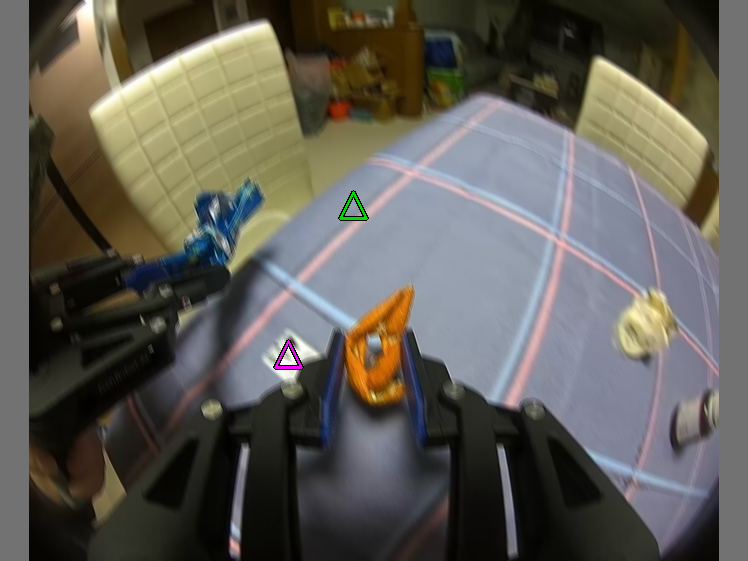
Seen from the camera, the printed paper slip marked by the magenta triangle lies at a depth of 6.1 inches.
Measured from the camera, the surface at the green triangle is 9.0 inches away.
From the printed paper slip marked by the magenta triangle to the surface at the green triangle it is 5.4 inches.
